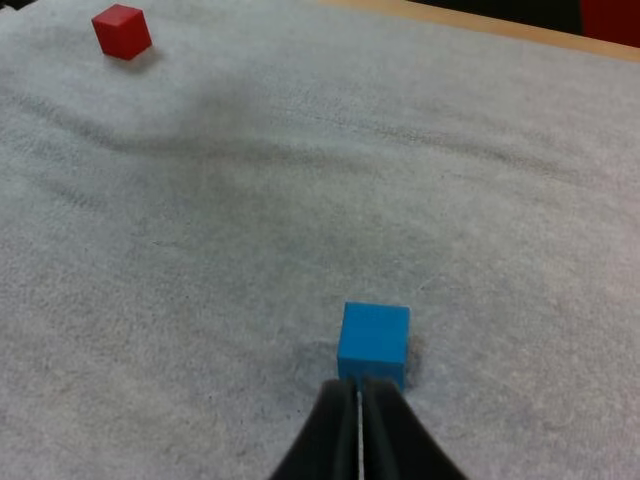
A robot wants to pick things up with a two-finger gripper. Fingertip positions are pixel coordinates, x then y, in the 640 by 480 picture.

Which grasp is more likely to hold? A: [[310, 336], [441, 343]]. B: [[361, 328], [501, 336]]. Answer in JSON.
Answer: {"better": "A", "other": "finger_hits_object"}

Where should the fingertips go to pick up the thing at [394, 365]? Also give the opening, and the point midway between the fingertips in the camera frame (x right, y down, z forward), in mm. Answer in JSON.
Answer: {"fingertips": [[324, 347], [424, 357]], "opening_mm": 63, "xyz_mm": [29, 64, 380]}

